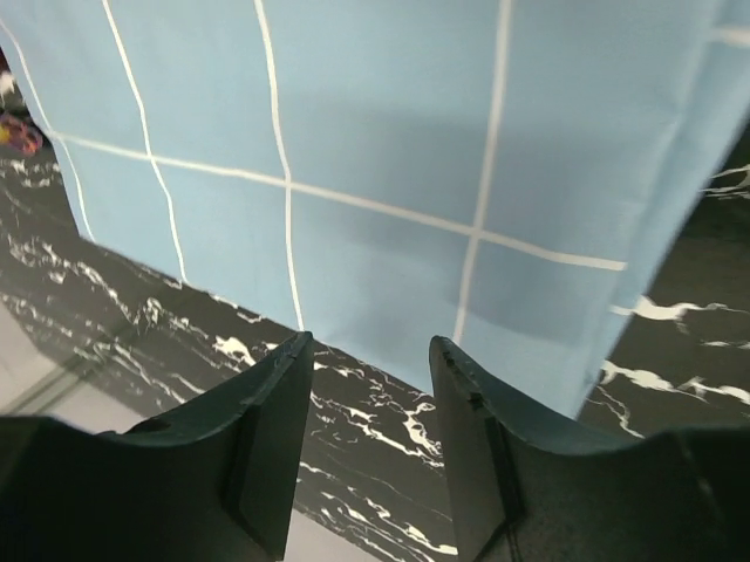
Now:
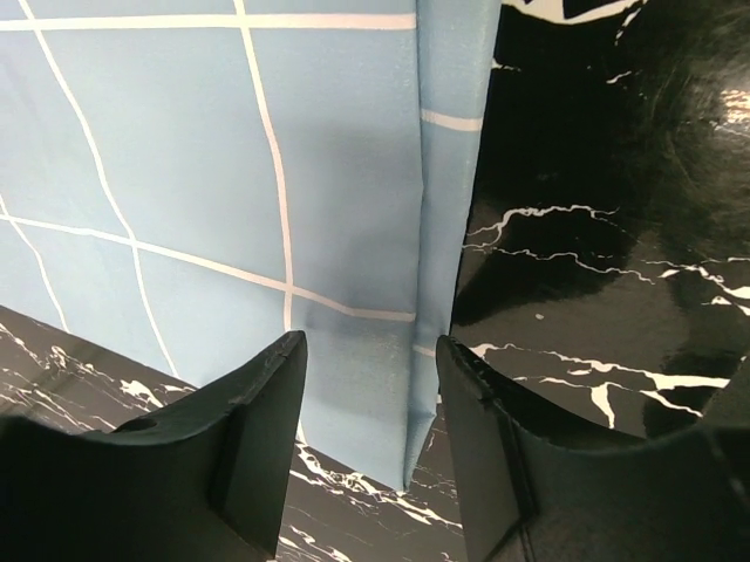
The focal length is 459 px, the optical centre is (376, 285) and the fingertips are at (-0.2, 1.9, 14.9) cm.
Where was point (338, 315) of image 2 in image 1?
[532, 261]
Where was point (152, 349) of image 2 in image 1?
[281, 298]
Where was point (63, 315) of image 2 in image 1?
[183, 259]
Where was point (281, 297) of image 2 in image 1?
[464, 242]
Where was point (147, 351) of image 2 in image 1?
[272, 301]
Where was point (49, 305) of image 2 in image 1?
[170, 248]
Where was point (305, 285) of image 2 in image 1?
[497, 229]
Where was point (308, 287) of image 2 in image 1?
[501, 231]
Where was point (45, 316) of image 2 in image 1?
[160, 264]
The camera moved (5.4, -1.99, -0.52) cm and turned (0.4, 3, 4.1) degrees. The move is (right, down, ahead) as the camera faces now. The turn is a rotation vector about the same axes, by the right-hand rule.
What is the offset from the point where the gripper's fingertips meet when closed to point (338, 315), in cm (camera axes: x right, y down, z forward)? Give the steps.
Same point in image 1: (532, 261)
Lens distortion: small
With the camera's turn undone = (532, 261) rotated by (-0.4, -3, -4.1) degrees = (504, 255)
Parallax in x = 504 - 338 = 166 px
Pixels from centre = 504 - 376 = 128 px
Depth = (focal length * move right - pixels from centre * move ahead) / parallax = (459 * 5.4 - 128 * (-0.52)) / 166 = (2478.6 - (-66.56)) / 166 = 2545.16 / 166 = 15.3 cm
Right of the camera = (x - centre x) * depth / focal length = (338 - 376) * 15.3 / 459 = -1.3 cm
Down from the camera = (y - centre y) * depth / focal length = (315 - 285) * 15.3 / 459 = 1.0 cm
From the fingertips = (right, down, depth) - fingertips = (-1.3, 1.0, 15.3) - (-0.2, 1.9, 14.9) = (-1.1, -0.9, 0.4) cm
Between the fingers? maybe
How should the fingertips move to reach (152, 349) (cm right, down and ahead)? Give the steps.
Same point in image 1: (281, 298)
Lens distortion: small
With the camera's turn undone = (281, 298) rotated by (-0.4, -3, -4.1) degrees = (257, 309)
Parallax in x = 257 - 152 = 105 px
Pixels from centre = 257 - 376 = -119 px
Depth = (focal length * move right - pixels from centre * move ahead) / parallax = (459 * 5.4 - (-119) * (-0.52)) / 105 = (2478.6 - 61.88) / 105 = 2416.72 / 105 = 23.0 cm
Right of the camera = (x - centre x) * depth / focal length = (152 - 376) * 23.0 / 459 = -11.2 cm
Down from the camera = (y - centre y) * depth / focal length = (349 - 285) * 23.0 / 459 = 3.2 cm
From the fingertips = (right, down, depth) - fingertips = (-11.2, 3.2, 23.0) - (-0.2, 1.9, 14.9) = (-11.0, 1.3, 8.1) cm
Between the fingers? no
